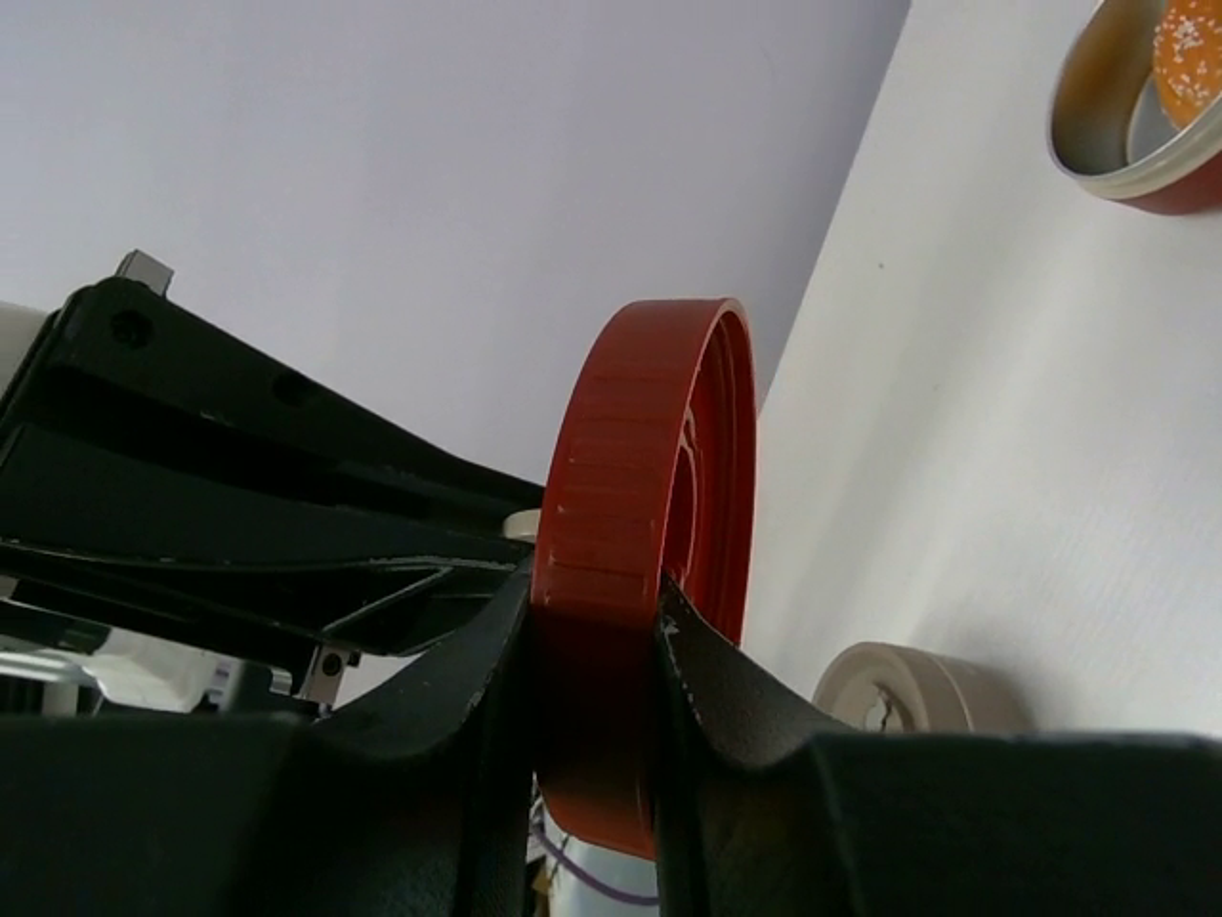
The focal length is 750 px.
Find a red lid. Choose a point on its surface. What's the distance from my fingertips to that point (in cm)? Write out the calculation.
Where the fingertips would meet: at (592, 566), depth ≈ 14.9 cm
Red lid: at (652, 478), depth ≈ 11.3 cm
Ahead = object depth − fingertip depth = 11.3 − 14.9 = -3.6 cm
Right of the fingertips ≈ 1.0 cm
Down from the fingertips ≈ -1.8 cm
Total distance = √(ahead² + right² + down²) = √((-3.6)² + 1.0² + (-1.8)²) = 4.1 cm
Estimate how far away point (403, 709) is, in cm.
7.6
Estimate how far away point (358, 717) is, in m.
0.074
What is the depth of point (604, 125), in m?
0.724
